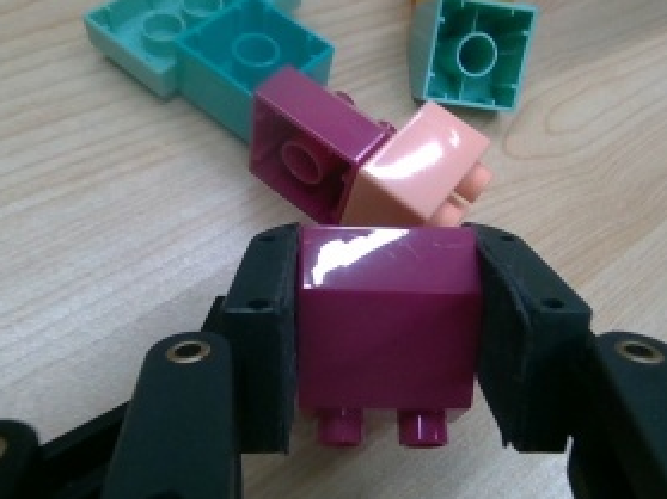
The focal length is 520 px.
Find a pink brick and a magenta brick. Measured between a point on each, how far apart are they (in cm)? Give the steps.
Pink brick: at (414, 173), depth ≈ 11.9 cm
Magenta brick: at (386, 311), depth ≈ 8.7 cm
Offset across the image ≈ 2.9 cm
Depth offset = 11.9 − 8.7 = 3.2 cm
Distance = √(offset across the image² + depth offset²) = √(2.9² + 3.2²) = 4.3 cm
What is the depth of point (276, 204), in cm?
14.6
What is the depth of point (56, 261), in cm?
12.7
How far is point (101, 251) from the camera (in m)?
0.13
